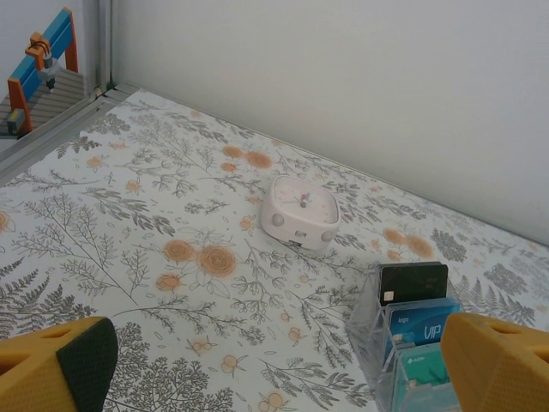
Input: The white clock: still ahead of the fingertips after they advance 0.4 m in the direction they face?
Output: No
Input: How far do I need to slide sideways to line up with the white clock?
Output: Right by 0.029 m
